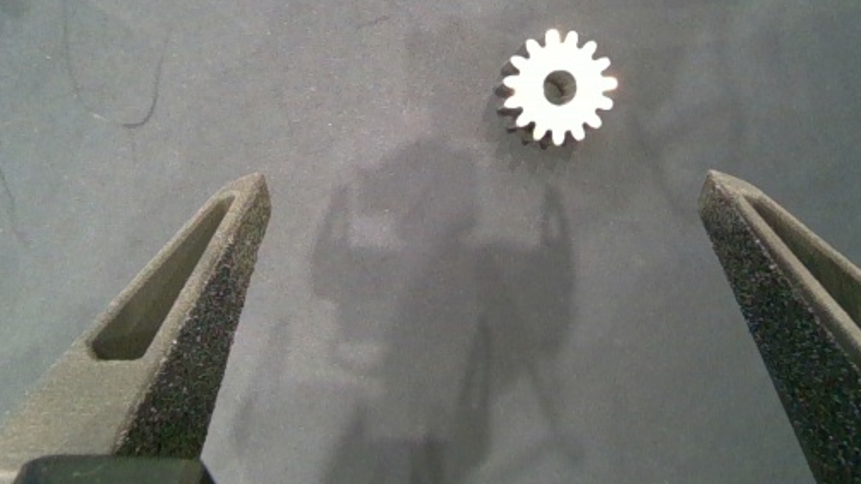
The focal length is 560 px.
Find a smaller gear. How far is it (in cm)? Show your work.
Location: (559, 86)
Endpoints: (519, 128), (594, 53)
Size in the image = √((594 − 519)² + (128 − 53)²) = 106 px
Actual size ≈ 4.7 cm
Depth = focal length × actual size ÷ size in the image = 560 × 4.7 ÷ 106 = 24.8 cm
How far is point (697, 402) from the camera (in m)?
0.297
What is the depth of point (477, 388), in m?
0.293
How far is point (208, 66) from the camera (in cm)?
27.2
